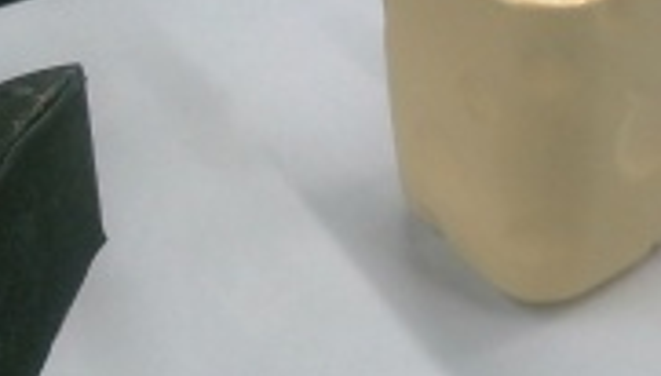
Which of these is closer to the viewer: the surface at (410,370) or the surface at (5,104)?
surface at (5,104)
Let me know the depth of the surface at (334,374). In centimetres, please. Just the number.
24.7
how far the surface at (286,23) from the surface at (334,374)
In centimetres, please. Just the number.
23.2
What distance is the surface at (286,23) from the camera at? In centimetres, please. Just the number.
42.6
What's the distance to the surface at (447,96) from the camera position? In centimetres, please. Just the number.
22.9
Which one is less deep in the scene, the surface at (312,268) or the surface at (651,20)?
surface at (651,20)
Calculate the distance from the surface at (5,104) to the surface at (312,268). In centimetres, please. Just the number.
20.1
